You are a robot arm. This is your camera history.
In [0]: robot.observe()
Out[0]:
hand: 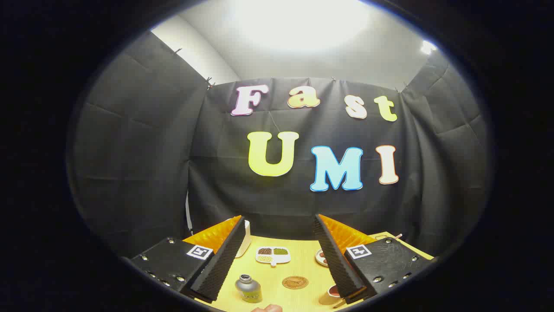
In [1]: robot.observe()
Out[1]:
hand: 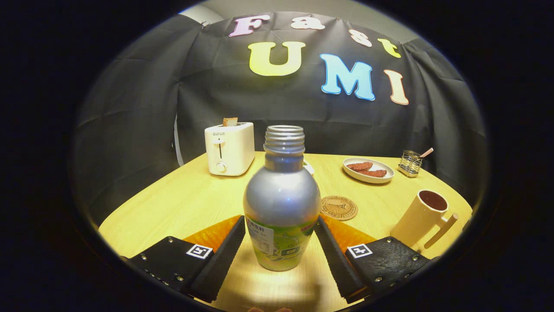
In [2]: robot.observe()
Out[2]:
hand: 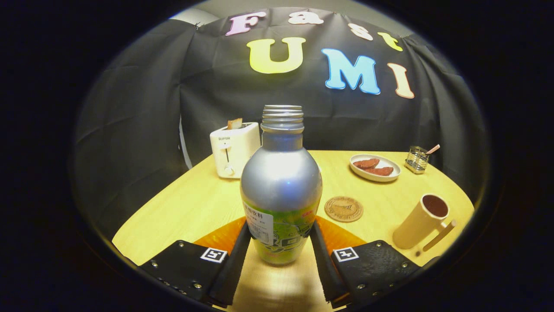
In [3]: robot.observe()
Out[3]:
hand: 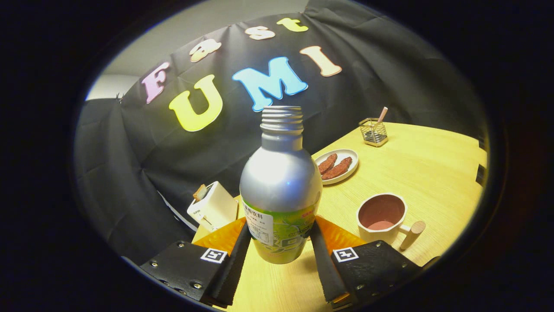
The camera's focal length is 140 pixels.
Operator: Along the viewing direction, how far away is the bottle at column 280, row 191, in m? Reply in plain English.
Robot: In this image, the depth of the bottle at column 280, row 191 is roughly 0.082 m.
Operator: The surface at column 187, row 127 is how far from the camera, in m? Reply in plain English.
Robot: The picture puts the surface at column 187, row 127 at a depth of 0.596 m.
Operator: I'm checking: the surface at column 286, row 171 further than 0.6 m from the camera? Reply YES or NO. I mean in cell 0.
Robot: YES
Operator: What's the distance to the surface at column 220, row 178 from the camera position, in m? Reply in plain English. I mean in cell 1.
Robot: From where the picture was taken, the surface at column 220, row 178 is about 0.399 m away.
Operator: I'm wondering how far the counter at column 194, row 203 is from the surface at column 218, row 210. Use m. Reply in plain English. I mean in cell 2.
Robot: The real-world distance between the surface at column 218, row 210 and the counter at column 194, row 203 is approximately 0.082 m.
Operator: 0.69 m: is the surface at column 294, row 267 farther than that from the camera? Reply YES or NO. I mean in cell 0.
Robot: NO
